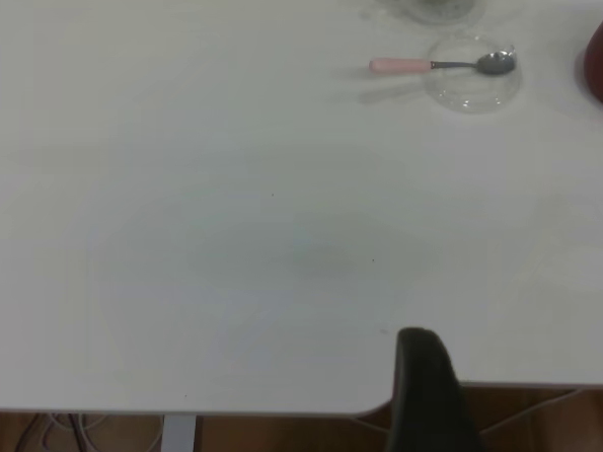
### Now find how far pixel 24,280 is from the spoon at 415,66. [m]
approximately 0.380 m

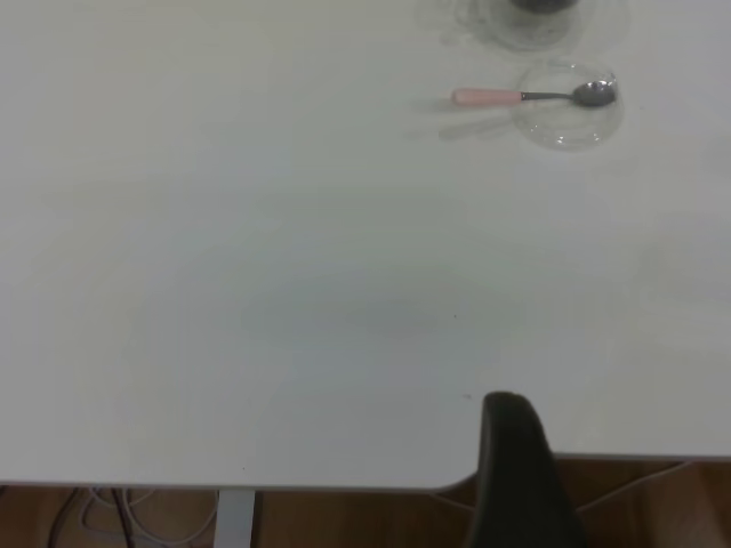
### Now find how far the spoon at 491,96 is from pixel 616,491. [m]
approximately 0.925 m

